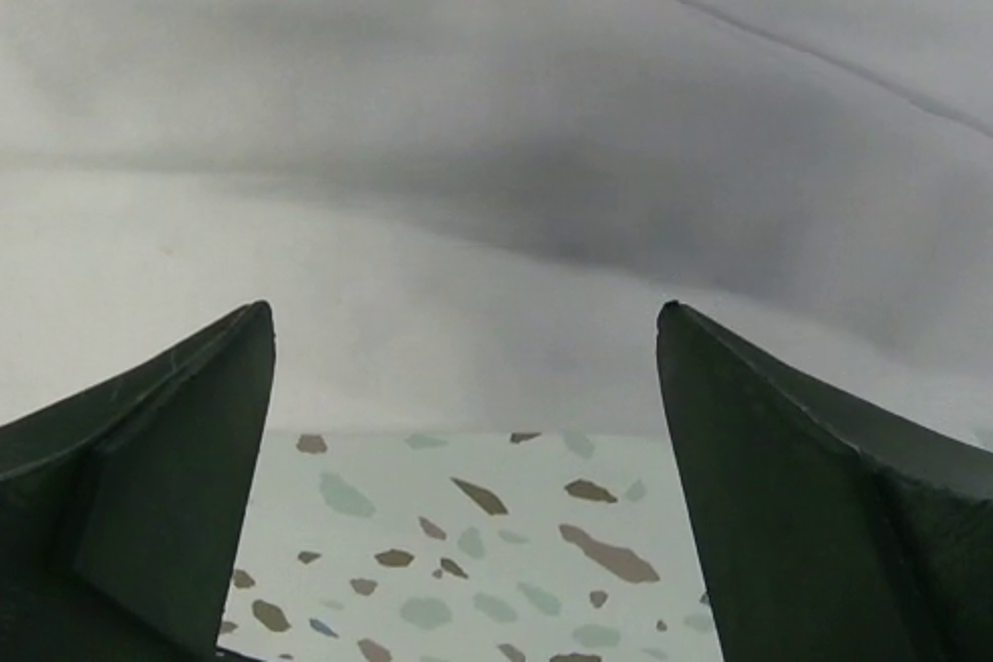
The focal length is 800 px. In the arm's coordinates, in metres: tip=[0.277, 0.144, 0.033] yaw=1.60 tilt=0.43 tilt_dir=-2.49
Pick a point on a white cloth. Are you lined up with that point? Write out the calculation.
White cloth: at (456, 33)
Spot straight below the gripper: (497, 246)
Offset right in the picture ≈ -0.008 m
Offset up in the picture ≈ 0.047 m
Picture right, in the arm's axes = (cos(yaw), sin(yaw)) = (cos(1.60), sin(1.60)) = (-0.029, 1.000)
Picture up, in the arm's axes = (-sin(yaw), cos(yaw)) = (-1.000, -0.029)
Move = offset right * picture right + offset up * picture up = -0.008 * (-0.029, 1.000) + 0.047 * (-1.000, -0.029) = (-0.047, -0.009) m
Goal = tip + move = (0.277, 0.144) + (-0.047, -0.009) = (0.230, 0.135) m
Length of the move = sqrt((-0.047)^2 + (-0.009)^2) = 0.048 m
Lined up (within 0.02 m)? 0.048 >= 0.02, so no
